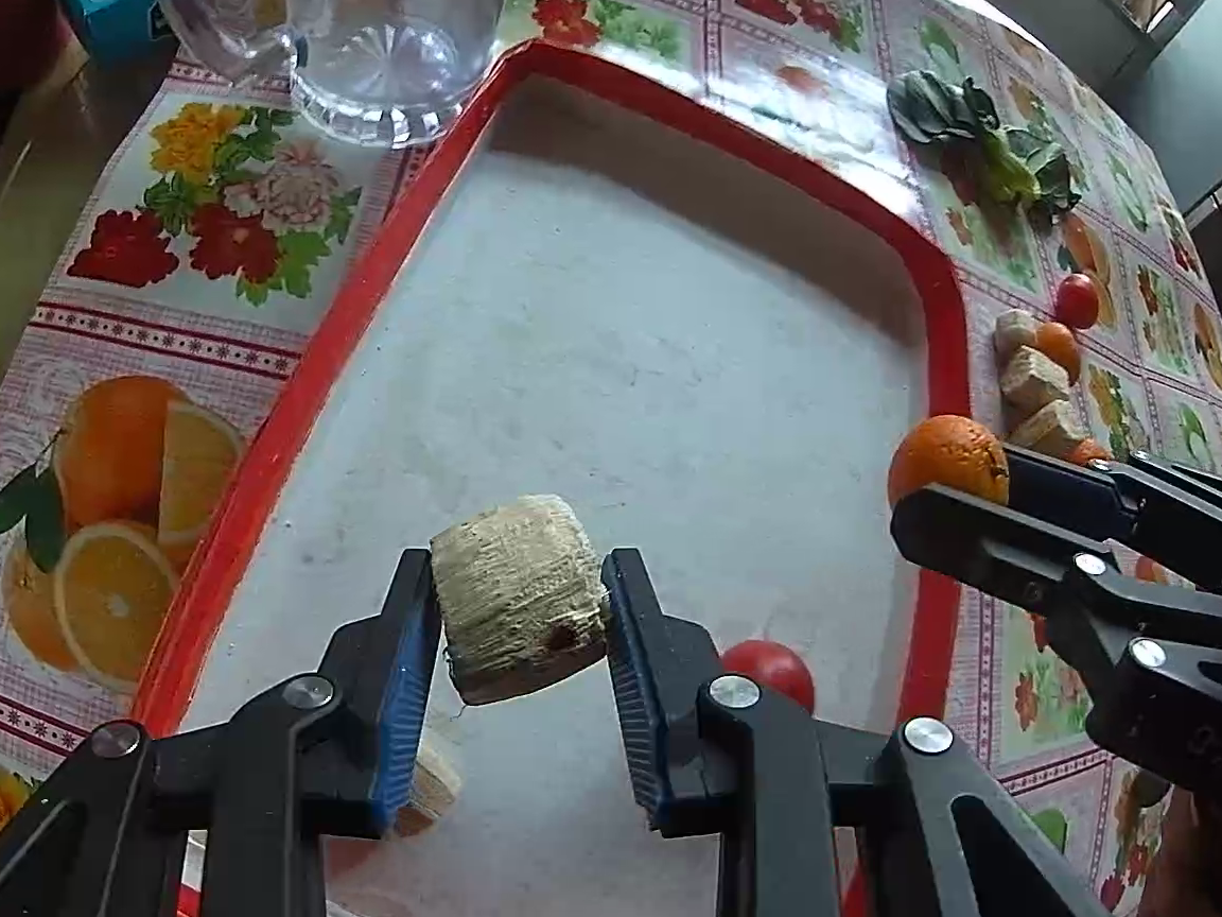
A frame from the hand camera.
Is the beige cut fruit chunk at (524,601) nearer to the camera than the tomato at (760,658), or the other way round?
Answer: The beige cut fruit chunk is the nearer one.
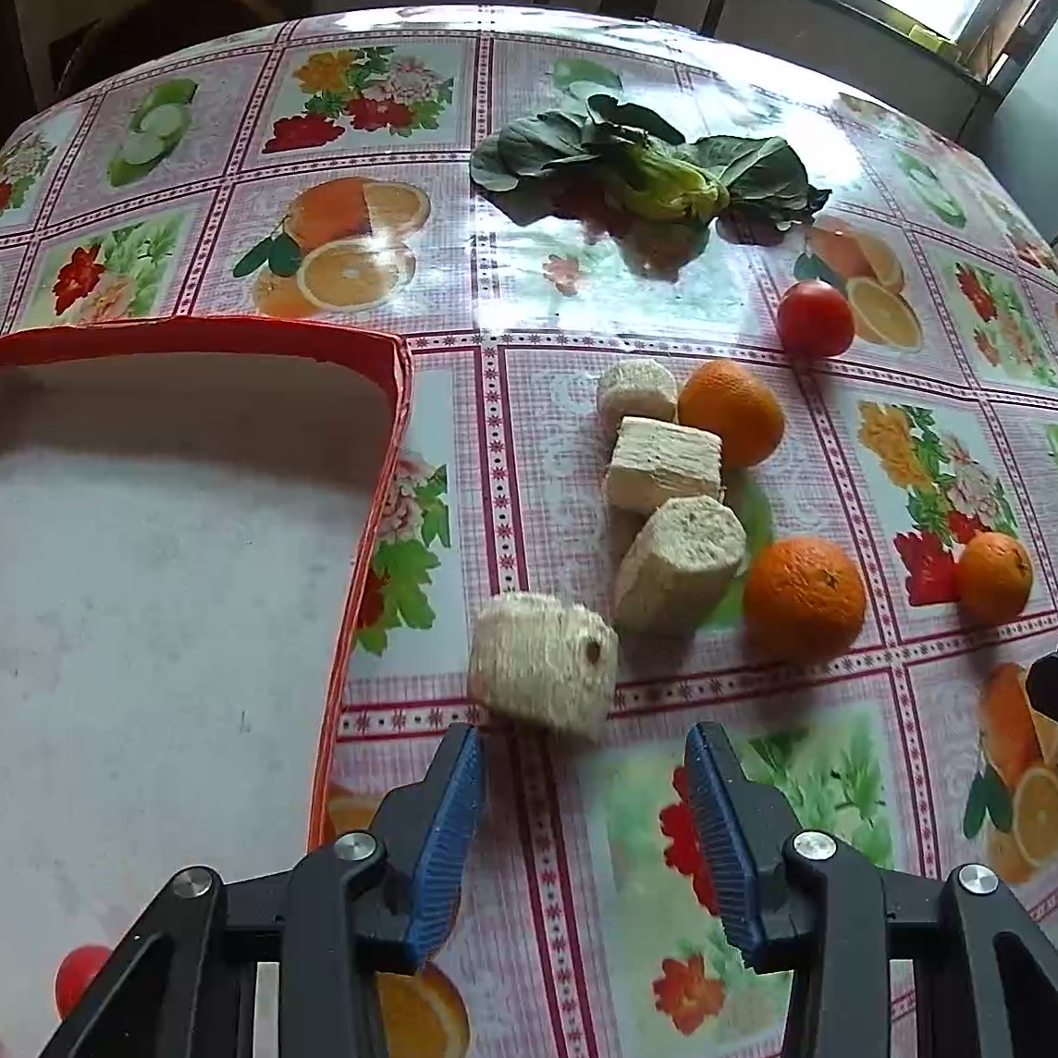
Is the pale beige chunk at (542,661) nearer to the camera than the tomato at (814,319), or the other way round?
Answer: The pale beige chunk is the nearer one.
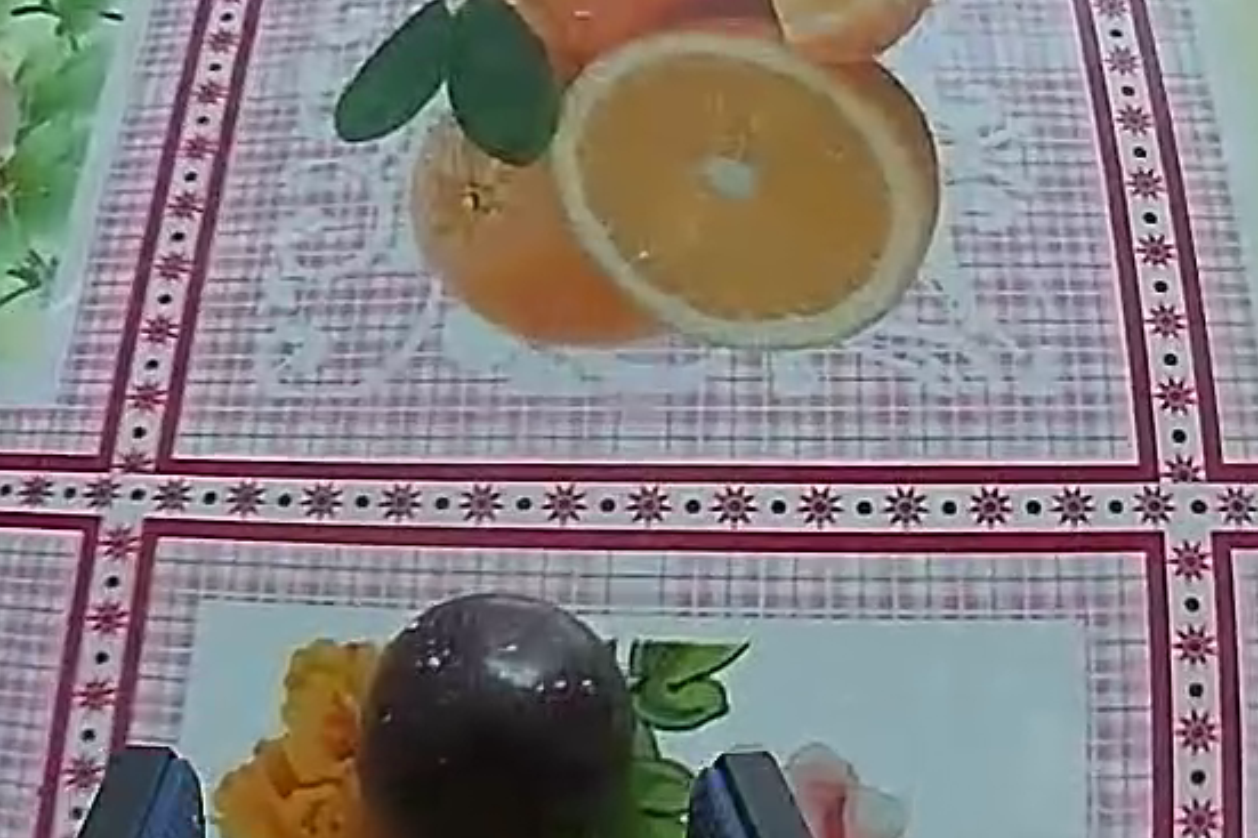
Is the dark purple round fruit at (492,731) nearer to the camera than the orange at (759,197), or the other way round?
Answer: The dark purple round fruit is the nearer one.
